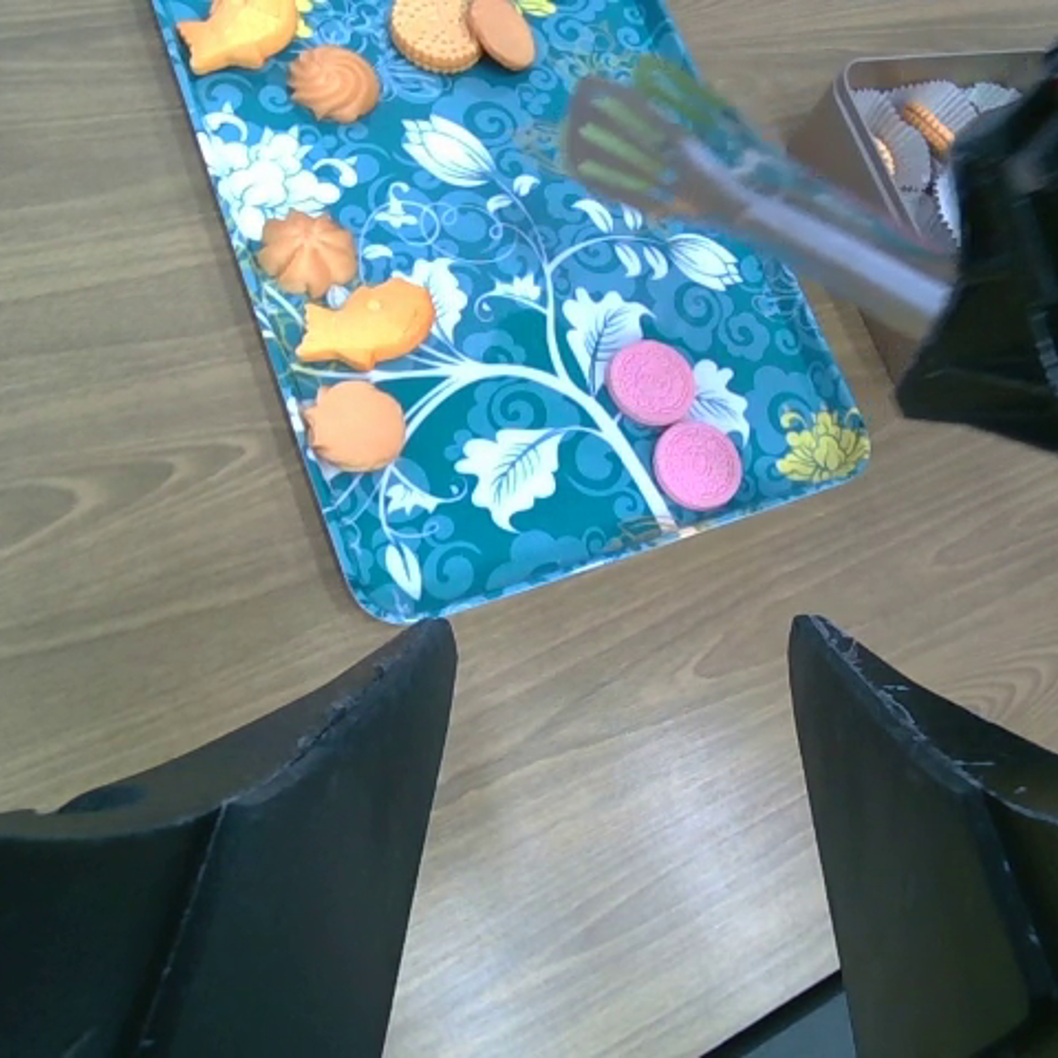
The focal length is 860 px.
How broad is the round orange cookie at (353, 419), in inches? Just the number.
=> 1.5
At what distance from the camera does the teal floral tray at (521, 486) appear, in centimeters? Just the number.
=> 38.2
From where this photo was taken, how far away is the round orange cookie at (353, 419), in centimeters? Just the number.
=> 35.1
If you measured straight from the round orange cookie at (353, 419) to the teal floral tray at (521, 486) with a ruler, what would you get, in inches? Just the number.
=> 3.0
